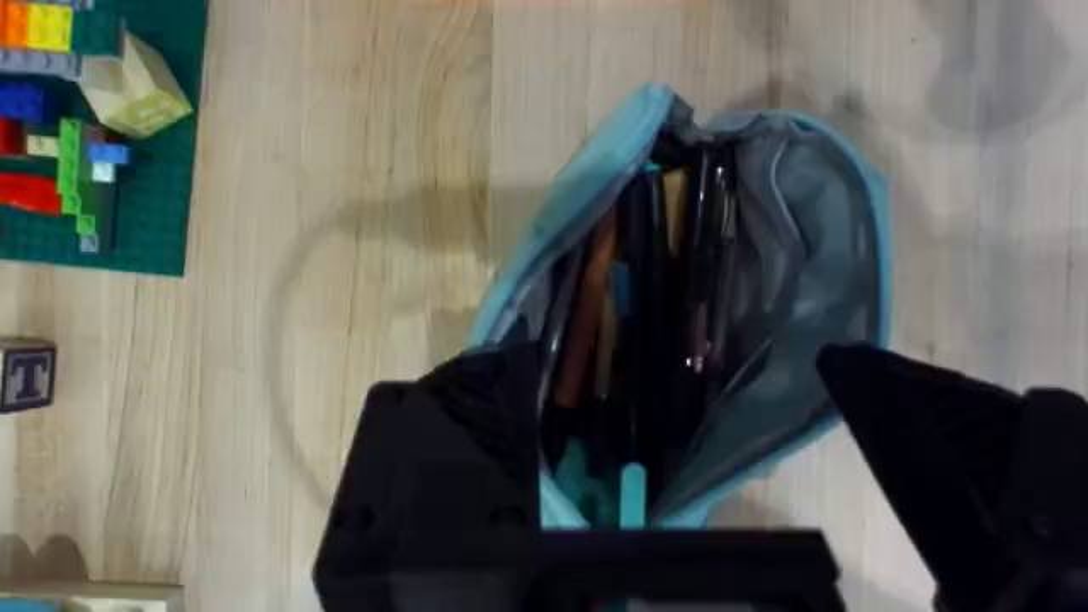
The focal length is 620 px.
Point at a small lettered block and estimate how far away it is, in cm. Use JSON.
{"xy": [26, 374], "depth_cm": 28.3}
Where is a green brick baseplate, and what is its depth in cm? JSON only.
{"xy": [153, 218], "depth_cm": 29.6}
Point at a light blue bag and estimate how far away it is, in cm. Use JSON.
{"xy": [808, 215], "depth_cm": 22.7}
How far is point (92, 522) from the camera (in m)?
0.300
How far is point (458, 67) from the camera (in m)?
0.294
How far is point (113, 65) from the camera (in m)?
0.261
